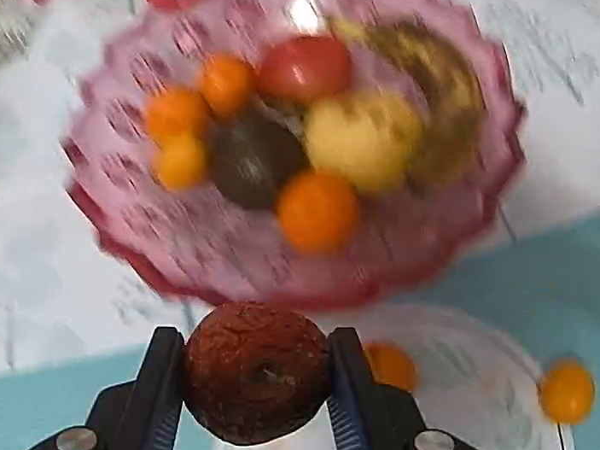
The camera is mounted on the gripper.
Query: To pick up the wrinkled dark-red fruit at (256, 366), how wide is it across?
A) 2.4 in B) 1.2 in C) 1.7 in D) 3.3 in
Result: B
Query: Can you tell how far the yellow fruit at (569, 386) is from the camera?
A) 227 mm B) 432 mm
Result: A
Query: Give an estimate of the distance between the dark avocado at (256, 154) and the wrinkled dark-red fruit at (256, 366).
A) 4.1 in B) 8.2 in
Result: B
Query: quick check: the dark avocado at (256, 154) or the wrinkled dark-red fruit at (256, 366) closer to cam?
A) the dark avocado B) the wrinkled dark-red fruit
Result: B
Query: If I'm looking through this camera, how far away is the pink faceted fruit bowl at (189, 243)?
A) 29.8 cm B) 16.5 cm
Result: A
